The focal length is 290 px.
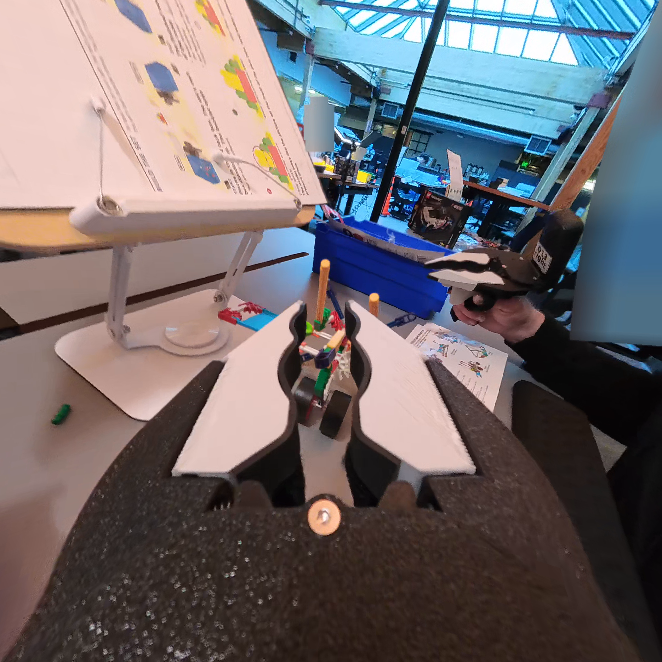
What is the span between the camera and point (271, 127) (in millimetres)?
350

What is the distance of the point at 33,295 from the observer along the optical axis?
1.166 feet

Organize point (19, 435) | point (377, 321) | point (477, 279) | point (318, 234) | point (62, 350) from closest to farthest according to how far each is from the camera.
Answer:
point (377, 321) → point (19, 435) → point (62, 350) → point (477, 279) → point (318, 234)

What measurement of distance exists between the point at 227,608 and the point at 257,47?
512mm

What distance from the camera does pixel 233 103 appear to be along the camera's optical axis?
0.311 meters

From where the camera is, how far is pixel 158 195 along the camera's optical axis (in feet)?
0.733

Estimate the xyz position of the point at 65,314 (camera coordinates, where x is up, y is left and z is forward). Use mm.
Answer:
(19, 318, 343)

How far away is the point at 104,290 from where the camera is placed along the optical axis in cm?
40.1

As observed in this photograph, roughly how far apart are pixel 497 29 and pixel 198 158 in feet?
25.079

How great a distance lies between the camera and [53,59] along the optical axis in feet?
0.629

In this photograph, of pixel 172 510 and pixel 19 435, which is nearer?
pixel 172 510

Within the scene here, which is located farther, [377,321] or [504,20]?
[504,20]

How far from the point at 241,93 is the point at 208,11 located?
3.45 inches

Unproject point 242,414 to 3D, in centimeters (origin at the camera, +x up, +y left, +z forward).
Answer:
(-2.2, 2.3, 7.5)

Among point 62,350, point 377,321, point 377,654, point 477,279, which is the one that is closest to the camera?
point 377,654

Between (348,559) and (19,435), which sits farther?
(19,435)

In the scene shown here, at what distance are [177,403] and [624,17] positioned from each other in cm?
684.1

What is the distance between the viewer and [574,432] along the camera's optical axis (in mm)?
362

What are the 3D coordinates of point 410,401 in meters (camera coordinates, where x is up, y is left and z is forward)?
(-0.020, -0.022, 0.079)

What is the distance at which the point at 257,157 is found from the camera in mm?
321

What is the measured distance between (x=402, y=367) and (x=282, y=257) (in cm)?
61.1

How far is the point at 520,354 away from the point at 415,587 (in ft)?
1.768

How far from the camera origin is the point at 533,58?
4979mm
